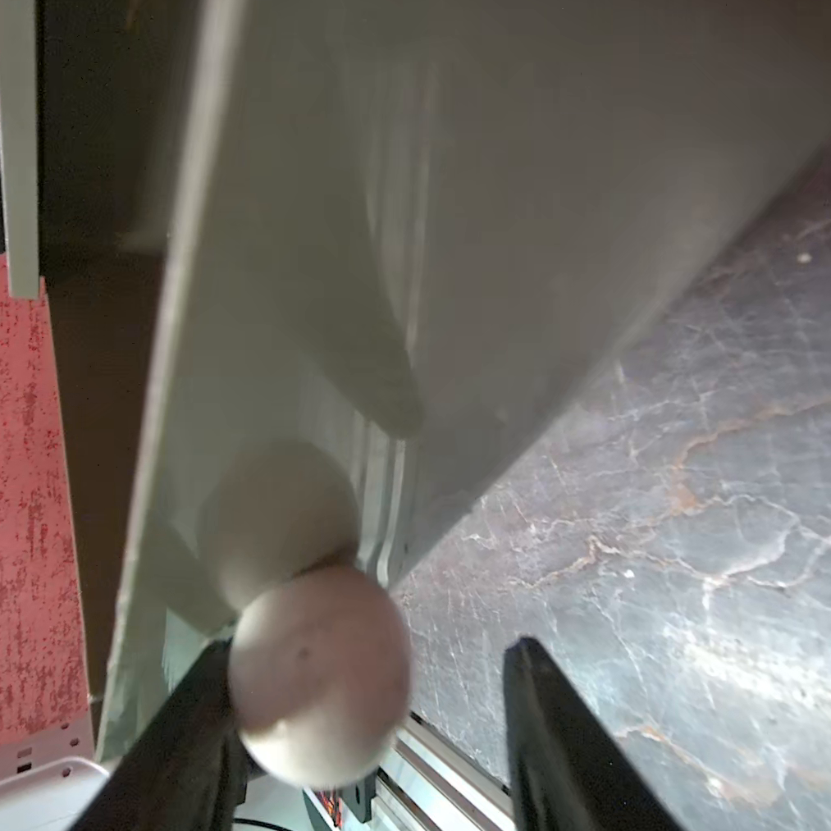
Please say distance from gripper finger tip until the round knob. A rough figure will do. Spell it out.

two centimetres

